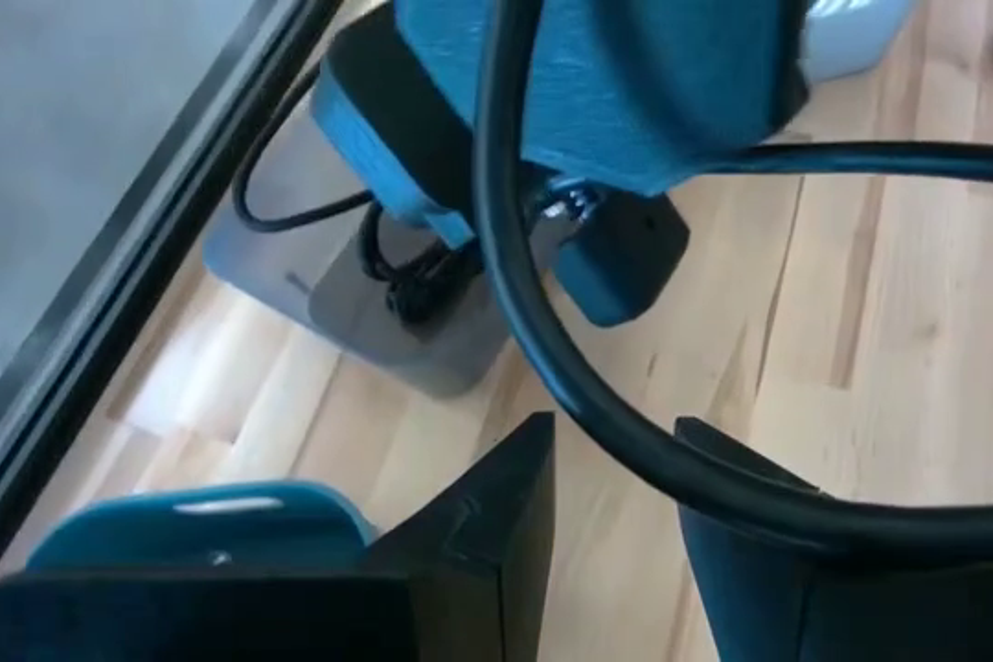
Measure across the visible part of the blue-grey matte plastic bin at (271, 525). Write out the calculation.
True size ≈ 12.9 cm
Edge pixels: (59, 525), (372, 525)
Size in the image = 372 − 59 = 313 px
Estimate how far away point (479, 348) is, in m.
0.33
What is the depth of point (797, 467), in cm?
29.0
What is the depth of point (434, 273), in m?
0.34
